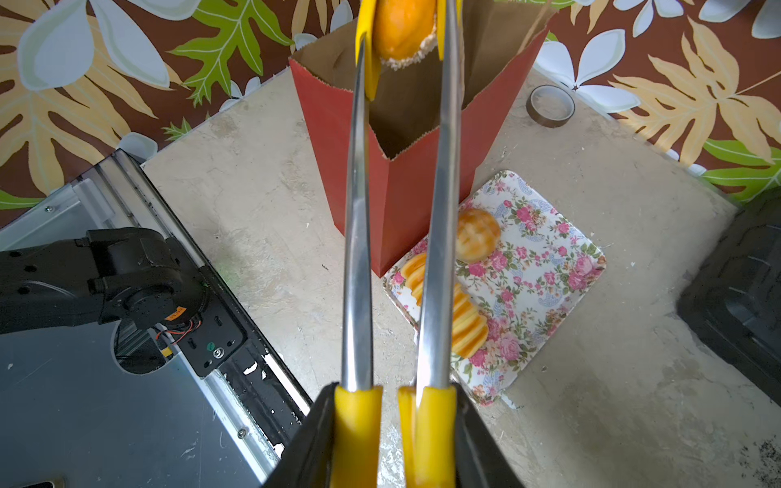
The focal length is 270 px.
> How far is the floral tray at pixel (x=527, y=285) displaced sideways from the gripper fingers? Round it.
right 21 centimeters
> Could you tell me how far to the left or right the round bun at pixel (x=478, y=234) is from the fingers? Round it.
right 13 centimeters
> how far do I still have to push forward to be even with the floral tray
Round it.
28 centimeters
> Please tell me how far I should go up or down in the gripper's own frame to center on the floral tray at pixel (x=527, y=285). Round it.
down 15 centimeters
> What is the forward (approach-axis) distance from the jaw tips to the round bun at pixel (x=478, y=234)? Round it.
29 centimeters
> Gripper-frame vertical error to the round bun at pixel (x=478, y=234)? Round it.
down 8 centimeters
